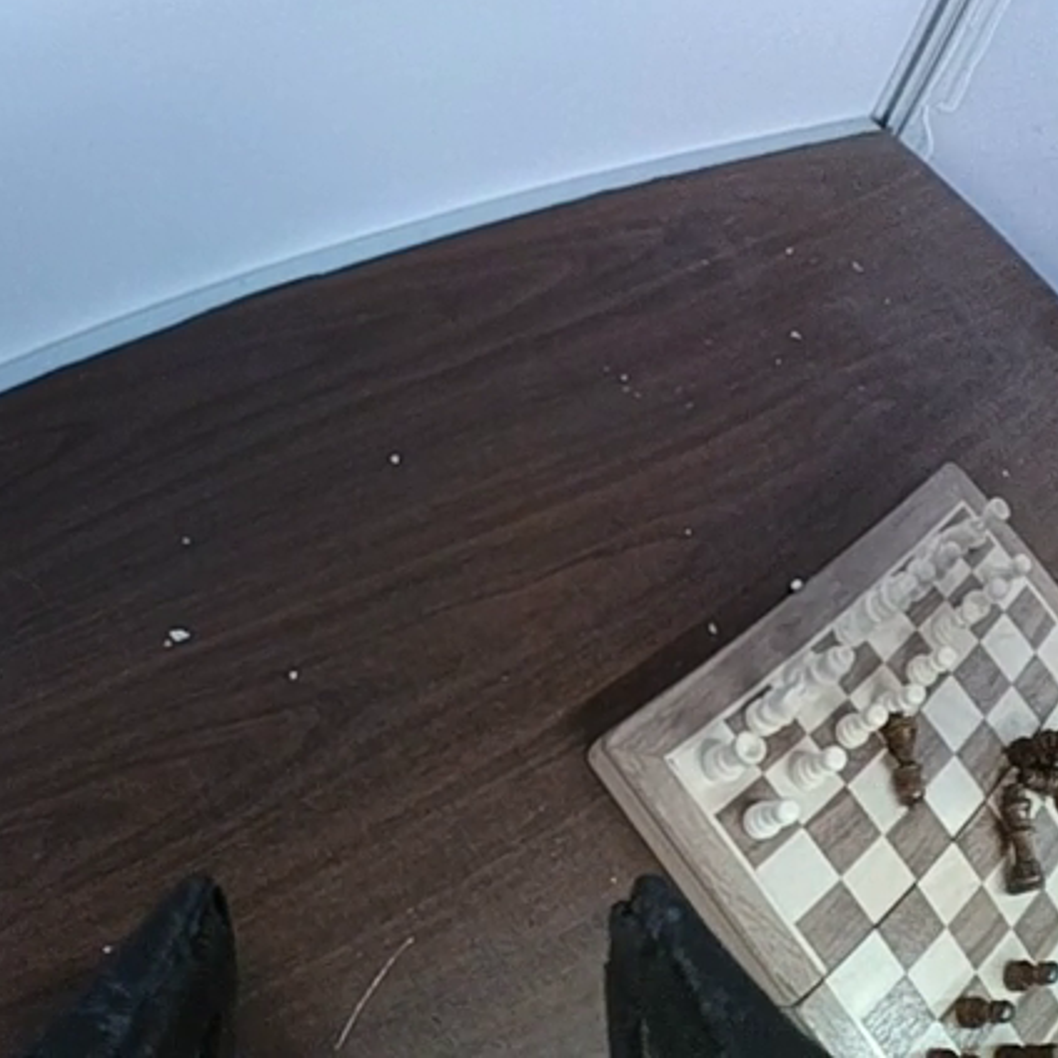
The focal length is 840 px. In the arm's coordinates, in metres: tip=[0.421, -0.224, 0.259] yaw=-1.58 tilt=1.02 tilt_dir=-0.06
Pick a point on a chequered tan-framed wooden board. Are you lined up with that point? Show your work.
Chequered tan-framed wooden board: at (872, 914)
Going straight down, the gripper lands at: (367, 963)
Gap right in the picture ≈ 0.213 m
Gap up in the picture ≈ 0.005 m
Picture right, in the arm's axes = (cos(yaw), sin(yaw)) = (cos(-1.58), sin(-1.58)) = (-0.009, -1.000)
Picture up, in the arm's axes = (-sin(yaw), cos(yaw)) = (1.000, -0.009)
Move = gap right * picture right + gap up * picture up = 0.213 * (-0.009, -1.000) + 0.005 * (1.000, -0.009) = (0.003, -0.213) m
Goal = tip + move = (0.421, -0.224) + (0.003, -0.213) = (0.424, -0.437) m
Length of the move = sqrt(0.003^2 + (-0.213)^2) = 0.213 m
Lined up (within 0.02 m)? 0.213 >= 0.02, so no
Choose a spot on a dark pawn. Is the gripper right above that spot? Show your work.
Dark pawn: at (976, 1009)
Going straight down, the gripper lands at: (367, 963)
Gap right in the picture ≈ 0.264 m
Gap up in the picture ≈ -0.050 m
Picture right, in the arm's axes = (cos(yaw), sin(yaw)) = (cos(-1.58), sin(-1.58)) = (-0.009, -1.000)
Picture up, in the arm's axes = (-sin(yaw), cos(yaw)) = (1.000, -0.009)
Move = gap right * picture right + gap up * picture up = 0.264 * (-0.009, -1.000) + (-0.050) * (1.000, -0.009) = (-0.052, -0.264) m
Goal = tip + move = (0.421, -0.224) + (-0.052, -0.264) = (0.369, -0.488) m
Length of the move = sqrt((-0.052)^2 + (-0.264)^2) = 0.269 m
Lined up (within 0.02 m)? 0.269 >= 0.02, so no
